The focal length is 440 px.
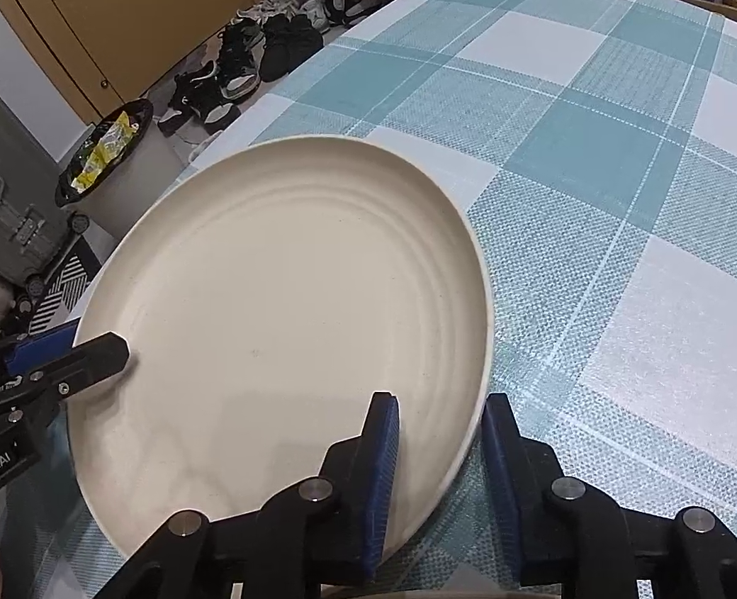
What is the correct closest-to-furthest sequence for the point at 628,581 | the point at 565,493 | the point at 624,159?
1. the point at 628,581
2. the point at 565,493
3. the point at 624,159

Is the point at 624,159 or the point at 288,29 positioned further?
the point at 288,29

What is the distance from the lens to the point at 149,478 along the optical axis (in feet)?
0.511

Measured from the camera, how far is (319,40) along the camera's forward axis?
1.101m

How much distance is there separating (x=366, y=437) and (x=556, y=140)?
0.166m

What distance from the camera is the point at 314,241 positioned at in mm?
193

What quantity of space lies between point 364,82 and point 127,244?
16.9 centimetres

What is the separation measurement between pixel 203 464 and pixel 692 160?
25.7cm

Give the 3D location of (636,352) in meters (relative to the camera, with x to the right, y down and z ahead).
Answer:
(0.094, 0.019, 0.131)

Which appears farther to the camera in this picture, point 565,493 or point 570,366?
point 570,366

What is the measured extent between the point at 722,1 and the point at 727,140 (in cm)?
84.5

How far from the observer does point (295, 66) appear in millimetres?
1083

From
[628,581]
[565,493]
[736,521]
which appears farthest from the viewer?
[736,521]

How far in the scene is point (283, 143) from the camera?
200mm

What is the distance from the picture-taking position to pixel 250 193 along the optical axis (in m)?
0.212

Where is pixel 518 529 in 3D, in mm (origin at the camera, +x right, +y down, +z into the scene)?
(26, 42, 68)

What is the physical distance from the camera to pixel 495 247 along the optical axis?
16.8cm

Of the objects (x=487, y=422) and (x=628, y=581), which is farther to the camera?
(x=487, y=422)

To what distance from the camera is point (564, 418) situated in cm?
13.1

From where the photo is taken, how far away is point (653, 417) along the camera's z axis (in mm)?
120

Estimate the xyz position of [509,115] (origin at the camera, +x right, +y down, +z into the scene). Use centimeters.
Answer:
(7.0, -9.5, 20.1)

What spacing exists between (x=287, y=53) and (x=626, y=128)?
116.9cm

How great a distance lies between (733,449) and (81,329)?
0.286m
